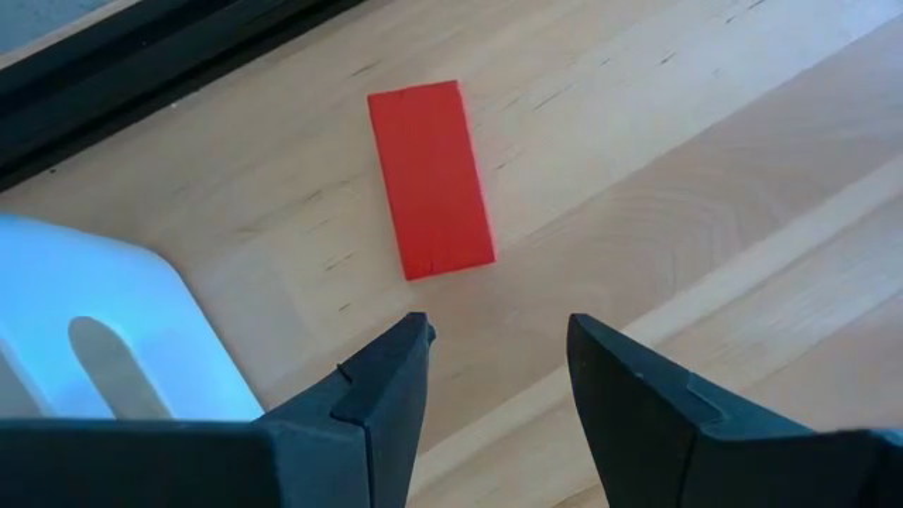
In which direction and by how much should the end effector translate sideways to align with the flat red block? Roughly is fine. Reply in plain English.
It comes to 0.02m left.
What's the vertical misalignment between the gripper heading and the flat red block, seen in the wrist cam? Roughly is fine. Reply in plain English.
0.03m up in the wrist view.
Approach-axis distance from fingertips to the flat red block, please. Roughly is fine. Reply in plain English.
0.05m from the fingertips.
